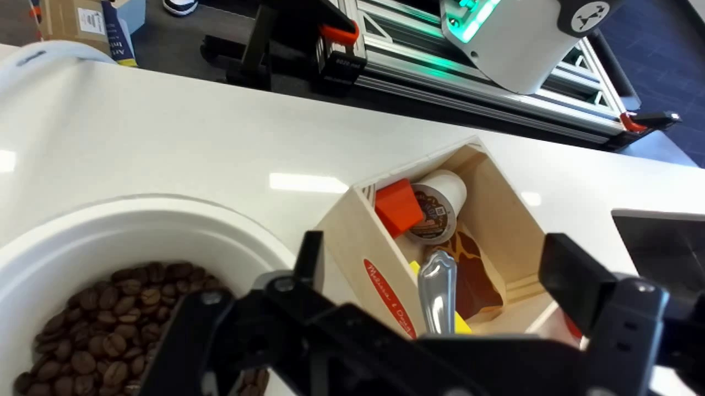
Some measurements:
point 651,105 range from camera (centimetres) = 281
point 500,36 range from camera (centimetres) = 46
point 642,18 range from camera (centimetres) = 363
